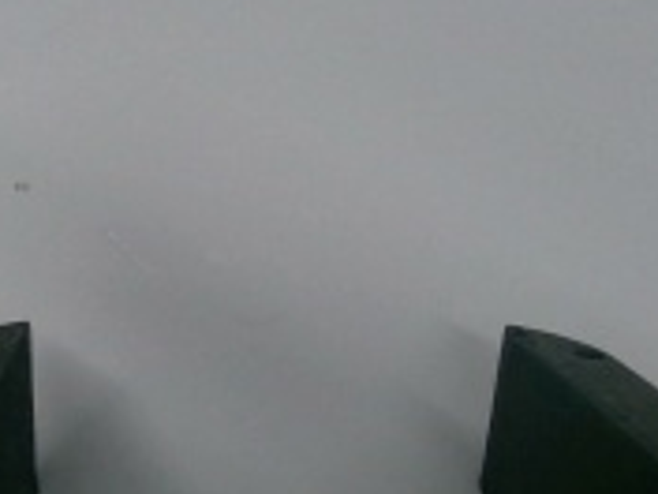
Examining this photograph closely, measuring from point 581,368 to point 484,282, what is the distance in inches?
1.64

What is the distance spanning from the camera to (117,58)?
14.0 centimetres

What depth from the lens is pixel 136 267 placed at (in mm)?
118

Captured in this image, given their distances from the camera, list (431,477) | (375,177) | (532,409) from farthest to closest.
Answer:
(375,177), (431,477), (532,409)

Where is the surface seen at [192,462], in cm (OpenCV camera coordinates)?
(-1.8, 2.8, 10.2)

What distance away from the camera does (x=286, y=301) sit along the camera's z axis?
0.118 meters

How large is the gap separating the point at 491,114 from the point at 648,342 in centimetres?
4.5

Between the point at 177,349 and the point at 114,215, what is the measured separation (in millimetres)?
25

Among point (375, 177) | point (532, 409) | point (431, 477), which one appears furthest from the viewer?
point (375, 177)

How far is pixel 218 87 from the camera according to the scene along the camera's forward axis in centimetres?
13.9

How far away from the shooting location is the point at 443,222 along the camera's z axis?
0.425 ft

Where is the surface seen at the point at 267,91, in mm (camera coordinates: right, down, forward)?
(-11, -26, 140)

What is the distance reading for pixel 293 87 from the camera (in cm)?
14.1

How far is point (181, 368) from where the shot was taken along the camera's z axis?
0.360 feet

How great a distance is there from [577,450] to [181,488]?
0.048 meters

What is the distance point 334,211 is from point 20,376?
60mm

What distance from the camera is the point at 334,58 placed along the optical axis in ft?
0.480

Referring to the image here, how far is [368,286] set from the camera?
0.398 feet

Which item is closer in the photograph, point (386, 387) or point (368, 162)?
point (386, 387)

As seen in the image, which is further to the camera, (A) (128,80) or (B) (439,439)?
(A) (128,80)

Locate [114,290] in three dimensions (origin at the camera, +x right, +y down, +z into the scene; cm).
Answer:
(-3.1, 0.6, 11.5)

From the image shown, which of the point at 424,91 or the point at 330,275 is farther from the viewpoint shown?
the point at 424,91

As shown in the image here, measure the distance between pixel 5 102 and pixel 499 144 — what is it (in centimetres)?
8.1
